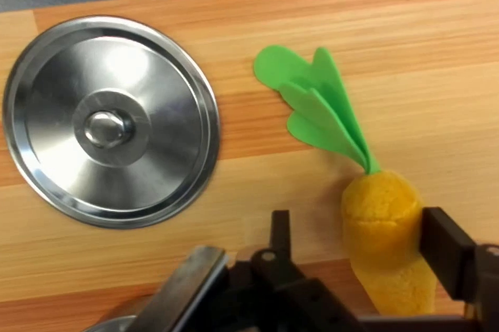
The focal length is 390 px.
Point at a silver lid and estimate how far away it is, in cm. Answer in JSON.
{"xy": [112, 126], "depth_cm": 18.2}
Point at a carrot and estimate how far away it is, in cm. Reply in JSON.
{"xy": [382, 231], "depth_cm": 16.4}
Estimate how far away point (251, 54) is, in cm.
17.9
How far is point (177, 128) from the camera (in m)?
0.184
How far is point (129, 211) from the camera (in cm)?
19.2
